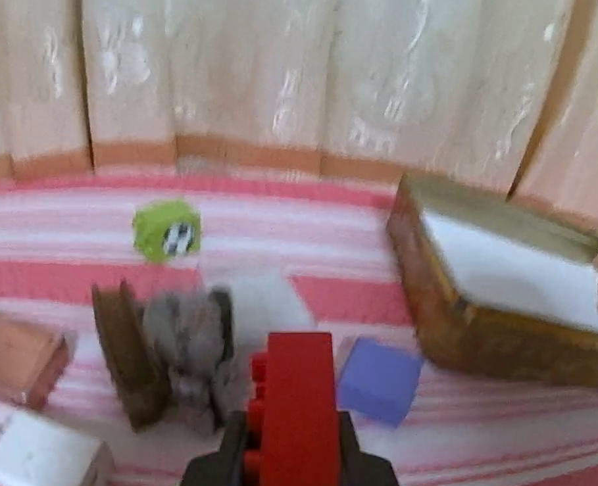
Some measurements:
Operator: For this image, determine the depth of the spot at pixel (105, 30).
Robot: The camera is 29.8 cm from the spot at pixel (105, 30).
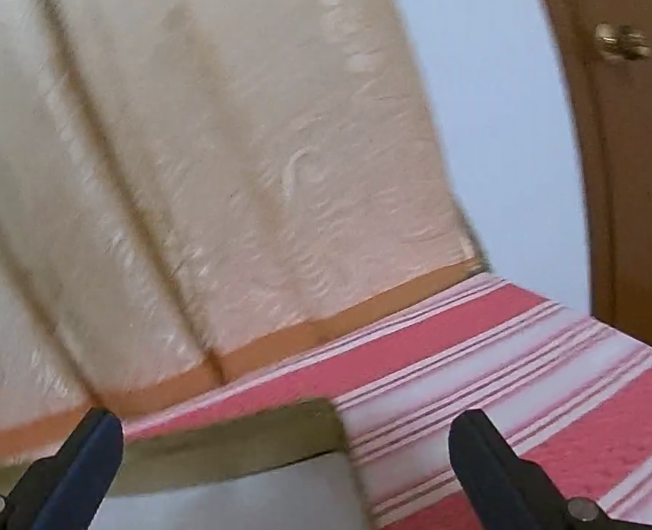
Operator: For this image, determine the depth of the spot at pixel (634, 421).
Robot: The camera is 20.1 cm from the spot at pixel (634, 421).
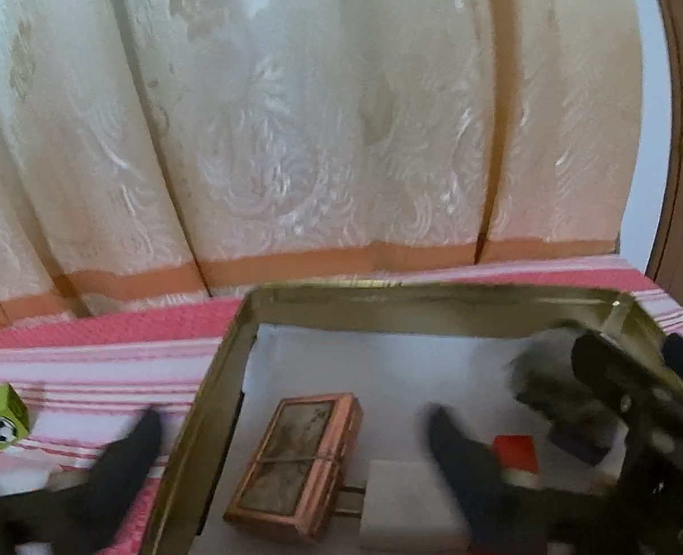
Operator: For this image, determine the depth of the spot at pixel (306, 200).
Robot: The camera is 27.0 cm from the spot at pixel (306, 200).
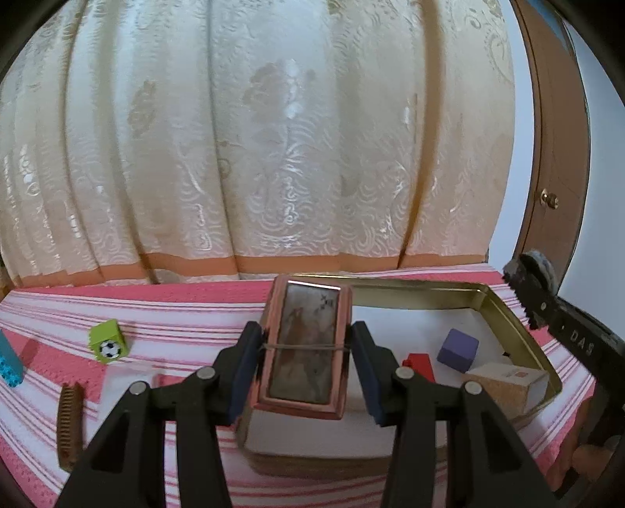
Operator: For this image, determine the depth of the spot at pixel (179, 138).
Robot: The camera is 22.4 cm from the spot at pixel (179, 138).
